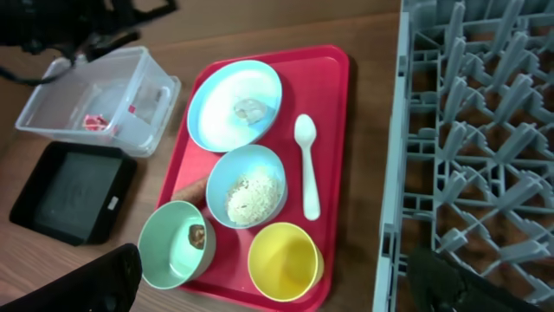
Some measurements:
(1) What's the forward offset of the red serving tray at (312, 68) from the fingertips along the tool axis? (Unit: cm) Tell me briefly.
Solution: Estimated 42.6cm.
(2) What is the lateral distance, with direction, from the gripper tips to the red serving tray at (312, 68)? (Unit: cm) Tell me briefly.
Solution: Around 6.3cm right.
